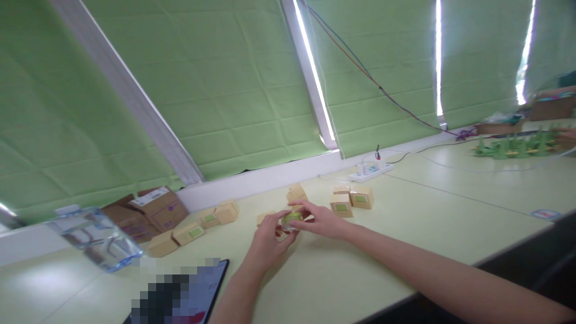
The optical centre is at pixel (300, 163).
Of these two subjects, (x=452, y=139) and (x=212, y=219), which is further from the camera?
(x=452, y=139)

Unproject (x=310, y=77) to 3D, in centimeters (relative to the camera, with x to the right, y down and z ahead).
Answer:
(4.8, -56.7, 72.6)

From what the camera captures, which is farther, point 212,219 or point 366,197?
point 212,219

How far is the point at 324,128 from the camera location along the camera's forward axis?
2.717 ft

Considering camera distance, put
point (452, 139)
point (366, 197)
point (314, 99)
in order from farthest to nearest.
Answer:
point (452, 139)
point (314, 99)
point (366, 197)

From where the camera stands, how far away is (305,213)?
1.260 feet

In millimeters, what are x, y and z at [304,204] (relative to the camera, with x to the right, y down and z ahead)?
(10, 123, 339)

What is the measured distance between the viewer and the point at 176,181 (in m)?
0.770

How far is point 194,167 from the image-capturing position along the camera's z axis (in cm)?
75.2

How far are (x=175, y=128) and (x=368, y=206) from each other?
95.5cm

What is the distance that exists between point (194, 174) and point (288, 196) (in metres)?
0.554

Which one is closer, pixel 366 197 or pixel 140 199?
pixel 366 197

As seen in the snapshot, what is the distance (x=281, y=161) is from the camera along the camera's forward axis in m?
0.849

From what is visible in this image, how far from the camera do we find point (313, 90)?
29.52 inches

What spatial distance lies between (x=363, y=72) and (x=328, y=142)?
49.2cm

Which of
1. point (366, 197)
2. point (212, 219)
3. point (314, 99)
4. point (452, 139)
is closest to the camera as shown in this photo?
point (366, 197)

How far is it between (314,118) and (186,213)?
901mm

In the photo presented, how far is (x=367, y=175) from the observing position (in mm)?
624

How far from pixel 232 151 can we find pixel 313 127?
486mm

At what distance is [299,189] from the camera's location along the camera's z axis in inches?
19.75

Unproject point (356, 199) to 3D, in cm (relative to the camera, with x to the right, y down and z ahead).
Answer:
(16.5, 13.7, 43.1)

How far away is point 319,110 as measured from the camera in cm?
79.1

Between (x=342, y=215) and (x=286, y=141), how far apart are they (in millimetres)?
586
